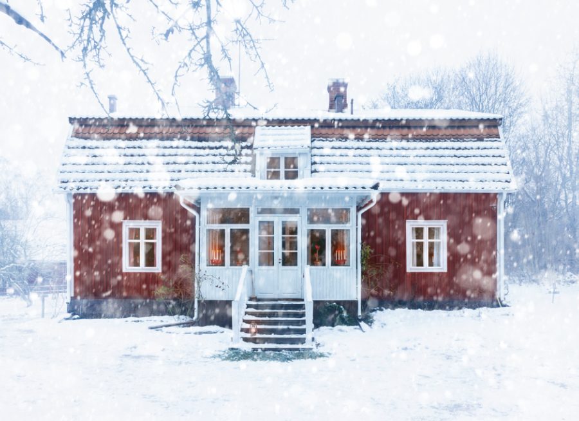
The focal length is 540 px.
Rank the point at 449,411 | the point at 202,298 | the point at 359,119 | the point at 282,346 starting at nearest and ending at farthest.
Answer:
the point at 449,411 < the point at 282,346 < the point at 202,298 < the point at 359,119

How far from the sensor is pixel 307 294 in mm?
12844

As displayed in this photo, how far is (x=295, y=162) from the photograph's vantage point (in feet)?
51.9

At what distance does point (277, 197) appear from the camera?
14641 millimetres

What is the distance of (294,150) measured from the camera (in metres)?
15.6

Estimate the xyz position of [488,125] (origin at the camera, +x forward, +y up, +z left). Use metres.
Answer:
(17.16, 2.71, -6.33)

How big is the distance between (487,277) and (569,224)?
14717 millimetres

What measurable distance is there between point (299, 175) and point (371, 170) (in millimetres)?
2209

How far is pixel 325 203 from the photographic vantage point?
576 inches

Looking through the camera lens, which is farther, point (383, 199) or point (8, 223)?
point (8, 223)

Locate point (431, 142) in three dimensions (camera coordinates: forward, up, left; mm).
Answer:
(16938, 2130, -4452)

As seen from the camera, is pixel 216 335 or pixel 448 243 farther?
pixel 448 243

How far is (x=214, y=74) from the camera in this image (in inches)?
232

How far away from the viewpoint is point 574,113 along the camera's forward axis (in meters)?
29.8

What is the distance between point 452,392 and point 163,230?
33.6 feet

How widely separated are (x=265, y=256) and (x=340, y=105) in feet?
22.9

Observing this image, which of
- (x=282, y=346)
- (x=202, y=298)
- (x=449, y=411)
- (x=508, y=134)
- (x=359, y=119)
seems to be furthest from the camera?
(x=508, y=134)

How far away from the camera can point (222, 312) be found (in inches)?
571

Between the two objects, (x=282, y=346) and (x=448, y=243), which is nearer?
(x=282, y=346)

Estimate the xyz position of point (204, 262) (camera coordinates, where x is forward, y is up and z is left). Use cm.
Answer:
(1454, -141, 228)

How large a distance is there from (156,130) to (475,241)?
1046 centimetres

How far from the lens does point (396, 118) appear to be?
56.0 feet

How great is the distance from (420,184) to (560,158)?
17405 mm
